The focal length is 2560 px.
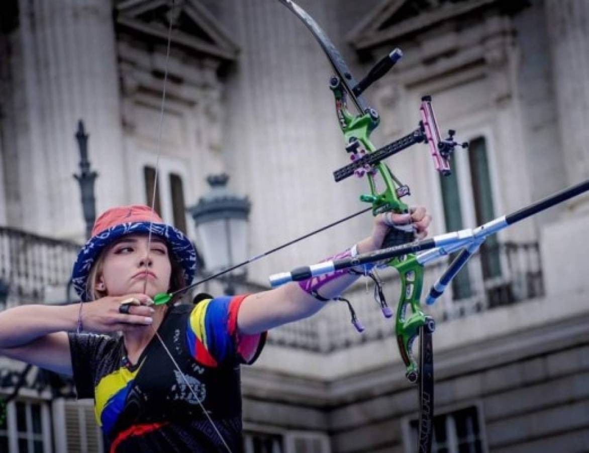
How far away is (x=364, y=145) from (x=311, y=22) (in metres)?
0.96

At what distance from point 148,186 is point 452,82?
13.9ft

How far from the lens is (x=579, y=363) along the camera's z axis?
3050 centimetres

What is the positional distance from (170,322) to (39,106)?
21.3 meters

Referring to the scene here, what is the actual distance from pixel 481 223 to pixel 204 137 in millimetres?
3949

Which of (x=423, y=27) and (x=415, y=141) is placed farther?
(x=423, y=27)

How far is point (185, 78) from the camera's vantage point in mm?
34000

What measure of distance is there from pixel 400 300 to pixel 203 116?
79.5 feet

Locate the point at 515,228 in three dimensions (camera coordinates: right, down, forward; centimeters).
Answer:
(282, 2, 3262)

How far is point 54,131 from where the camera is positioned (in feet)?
102

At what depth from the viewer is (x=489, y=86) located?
3334 centimetres

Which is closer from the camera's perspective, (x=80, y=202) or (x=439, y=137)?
(x=439, y=137)

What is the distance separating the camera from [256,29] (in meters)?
34.8

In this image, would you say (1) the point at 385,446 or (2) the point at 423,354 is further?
(1) the point at 385,446

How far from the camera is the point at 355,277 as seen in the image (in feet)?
31.8

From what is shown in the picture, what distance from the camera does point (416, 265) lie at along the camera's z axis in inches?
392

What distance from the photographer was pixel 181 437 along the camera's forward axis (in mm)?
9938

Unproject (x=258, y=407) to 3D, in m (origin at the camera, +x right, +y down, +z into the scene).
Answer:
(-0.45, 2.21, 31.34)

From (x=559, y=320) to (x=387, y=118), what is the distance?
4.82 m

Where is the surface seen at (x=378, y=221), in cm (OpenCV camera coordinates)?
(32, -2, 966)

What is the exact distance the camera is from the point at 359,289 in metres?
33.3
